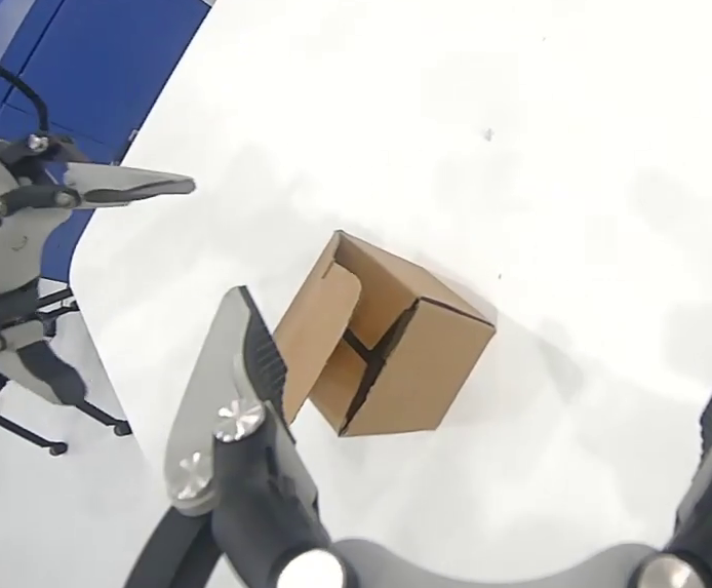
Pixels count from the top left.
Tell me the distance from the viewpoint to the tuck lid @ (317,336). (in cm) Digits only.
26.7

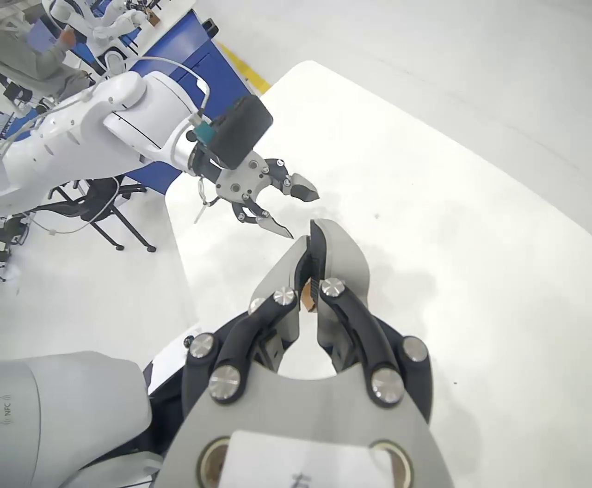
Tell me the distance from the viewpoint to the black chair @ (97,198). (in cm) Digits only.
153.3

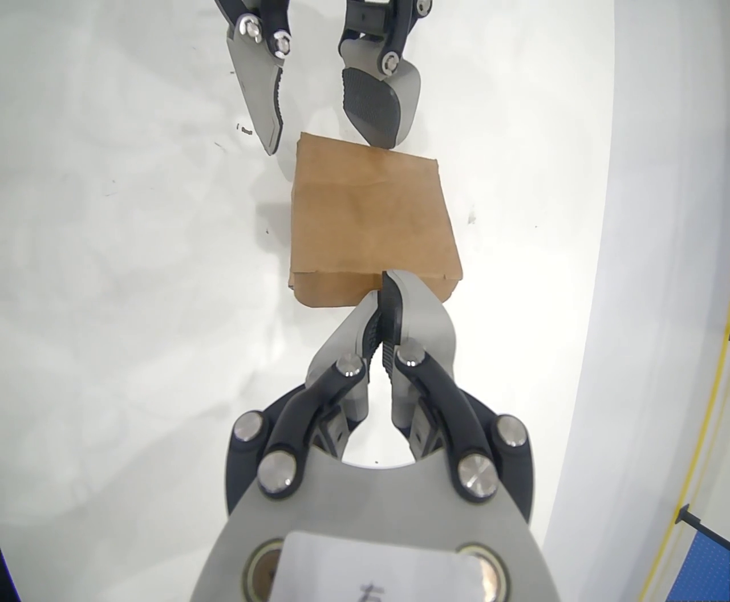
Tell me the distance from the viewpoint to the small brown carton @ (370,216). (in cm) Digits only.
12.8

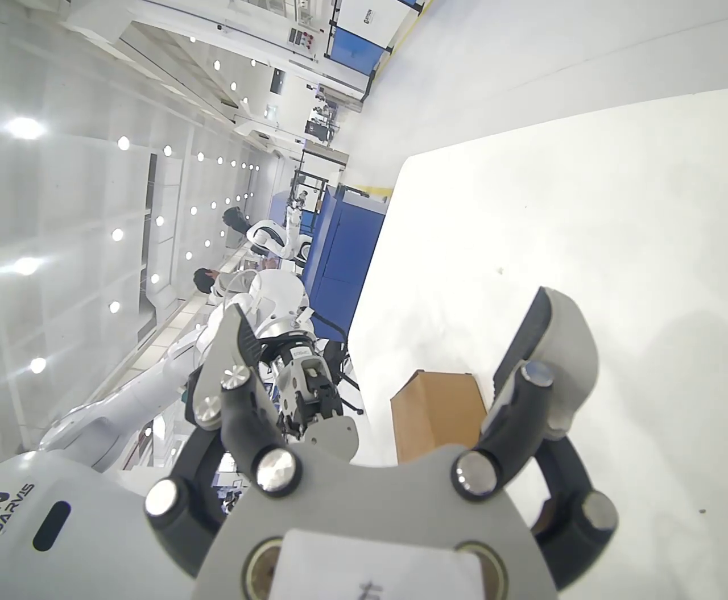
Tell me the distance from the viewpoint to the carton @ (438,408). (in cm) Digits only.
28.6

